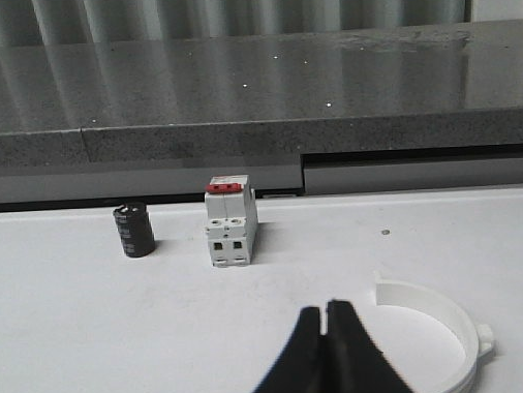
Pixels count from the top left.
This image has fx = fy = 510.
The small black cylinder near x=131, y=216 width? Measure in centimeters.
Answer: roughly 2.8 centimeters
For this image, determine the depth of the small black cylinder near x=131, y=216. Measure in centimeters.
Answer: Approximately 47.5 centimeters.
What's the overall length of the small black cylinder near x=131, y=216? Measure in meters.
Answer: Looks like 0.053 meters.
